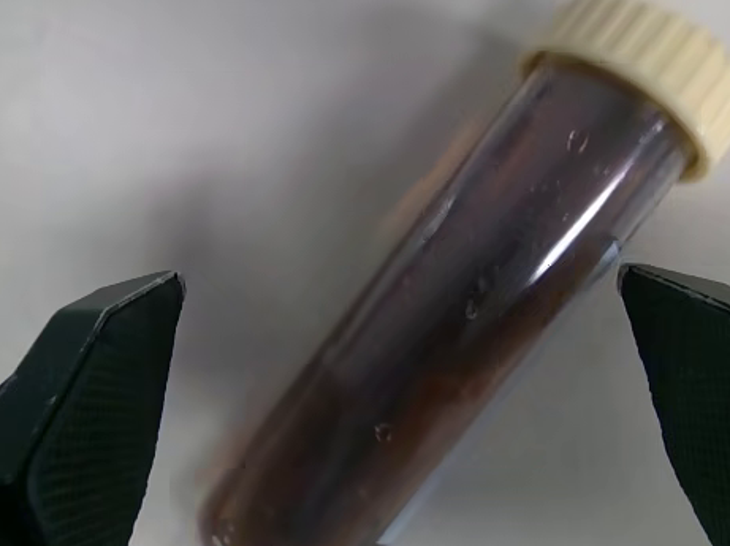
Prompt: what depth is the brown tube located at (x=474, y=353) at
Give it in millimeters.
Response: 94mm.

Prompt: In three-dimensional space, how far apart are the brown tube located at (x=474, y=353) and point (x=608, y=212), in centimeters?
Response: 2.9cm.

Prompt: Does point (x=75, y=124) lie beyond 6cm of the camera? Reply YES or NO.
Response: YES.

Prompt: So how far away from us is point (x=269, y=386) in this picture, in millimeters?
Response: 113mm.

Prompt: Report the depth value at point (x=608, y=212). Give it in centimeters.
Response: 9.3cm.

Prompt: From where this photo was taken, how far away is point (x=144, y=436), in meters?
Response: 0.083m.

